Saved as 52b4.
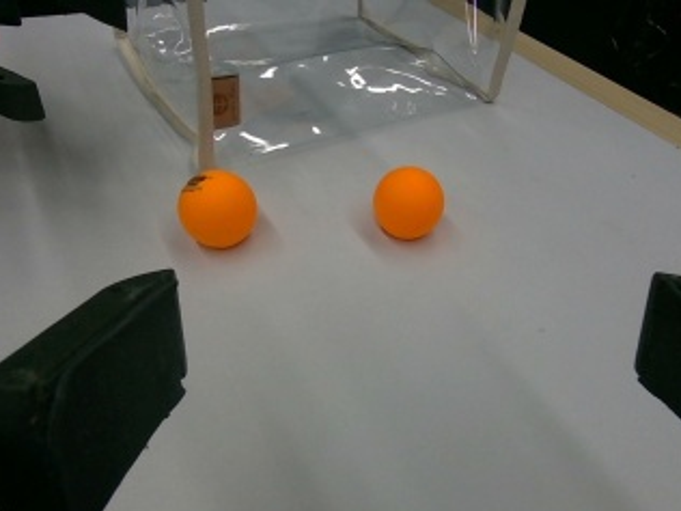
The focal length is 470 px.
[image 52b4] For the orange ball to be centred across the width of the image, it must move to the right.
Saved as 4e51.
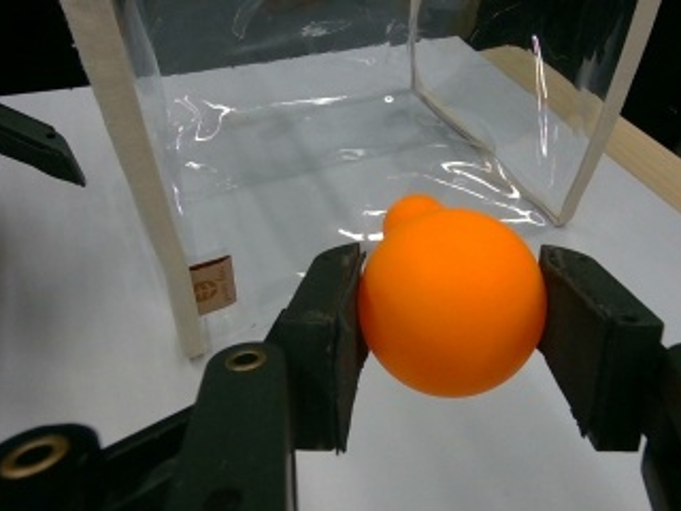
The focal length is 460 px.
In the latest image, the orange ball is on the right.
